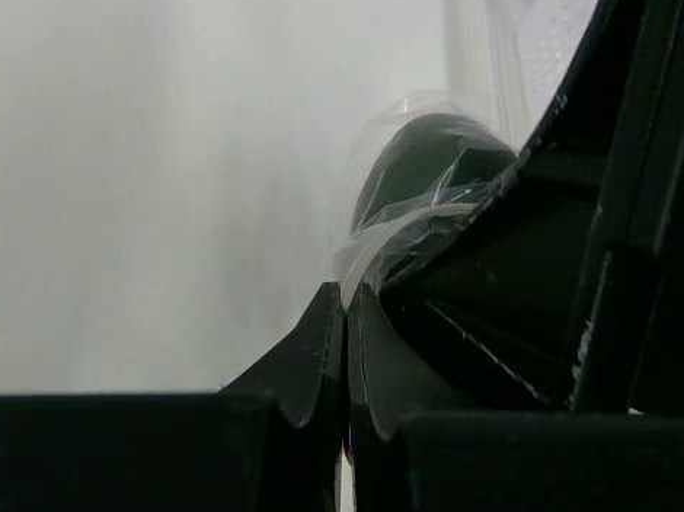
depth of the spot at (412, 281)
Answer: 5.5 in or so.
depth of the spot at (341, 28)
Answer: 13.7 in or so.
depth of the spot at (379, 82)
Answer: 13.8 in or so.
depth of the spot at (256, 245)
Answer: 10.7 in or so.
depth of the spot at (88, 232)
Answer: 9.1 in or so.
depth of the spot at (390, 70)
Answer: 14.2 in or so.
